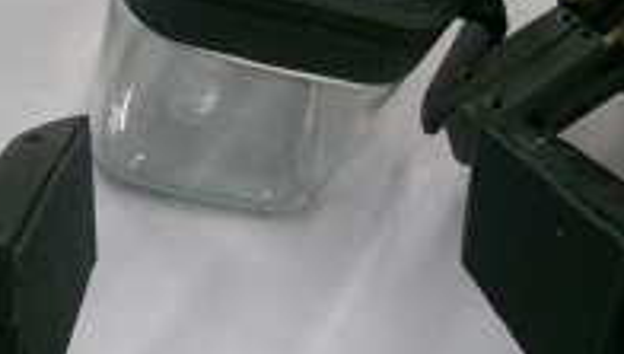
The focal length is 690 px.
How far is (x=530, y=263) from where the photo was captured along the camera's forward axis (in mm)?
93

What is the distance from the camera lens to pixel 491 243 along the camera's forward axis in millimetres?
102

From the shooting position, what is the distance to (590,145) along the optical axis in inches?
11.09

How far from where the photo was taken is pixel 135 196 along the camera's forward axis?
0.196 meters

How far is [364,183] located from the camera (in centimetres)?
23.0

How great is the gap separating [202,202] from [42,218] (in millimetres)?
129

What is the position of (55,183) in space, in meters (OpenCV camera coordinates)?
(-0.031, 0.001, 0.081)

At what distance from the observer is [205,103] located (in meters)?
0.168

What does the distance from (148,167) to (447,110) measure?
8.1 centimetres

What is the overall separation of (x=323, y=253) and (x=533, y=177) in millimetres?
123

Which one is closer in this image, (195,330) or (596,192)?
(596,192)

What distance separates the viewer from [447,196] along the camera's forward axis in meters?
0.241

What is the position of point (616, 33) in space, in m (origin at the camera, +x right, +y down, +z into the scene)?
(0.071, -0.034, 0.175)

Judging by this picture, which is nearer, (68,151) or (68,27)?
(68,151)

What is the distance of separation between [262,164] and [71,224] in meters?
0.103

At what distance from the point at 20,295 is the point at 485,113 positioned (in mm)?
132

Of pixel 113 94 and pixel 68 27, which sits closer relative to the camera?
pixel 113 94

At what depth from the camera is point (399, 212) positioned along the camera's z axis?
0.752 ft

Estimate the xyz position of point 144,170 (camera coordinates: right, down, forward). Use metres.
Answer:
(-0.047, -0.002, 0.191)

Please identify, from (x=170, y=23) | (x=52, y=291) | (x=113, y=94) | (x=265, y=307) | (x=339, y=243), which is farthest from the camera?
(x=339, y=243)

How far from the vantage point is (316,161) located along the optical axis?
190mm

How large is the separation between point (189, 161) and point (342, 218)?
0.184ft

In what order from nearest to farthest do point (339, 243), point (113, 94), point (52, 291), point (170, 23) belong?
1. point (52, 291)
2. point (170, 23)
3. point (113, 94)
4. point (339, 243)
